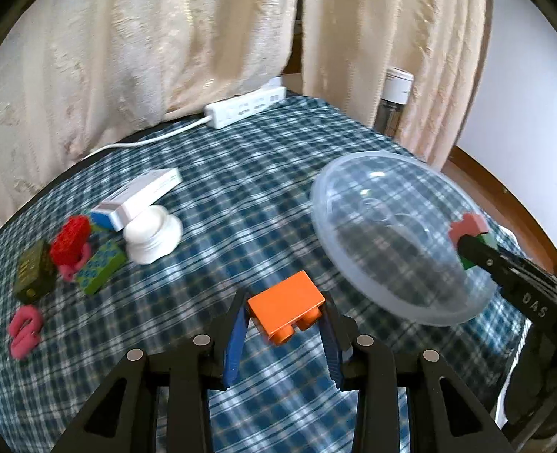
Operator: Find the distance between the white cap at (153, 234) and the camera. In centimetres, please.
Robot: 18.9 centimetres
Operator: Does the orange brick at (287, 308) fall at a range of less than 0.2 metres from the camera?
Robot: yes
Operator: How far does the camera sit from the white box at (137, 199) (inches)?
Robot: 7.7 inches
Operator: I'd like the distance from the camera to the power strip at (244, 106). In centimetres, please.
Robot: 38.3 centimetres
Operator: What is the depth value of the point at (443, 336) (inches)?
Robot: 5.6 inches
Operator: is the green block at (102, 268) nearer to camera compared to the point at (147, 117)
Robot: yes
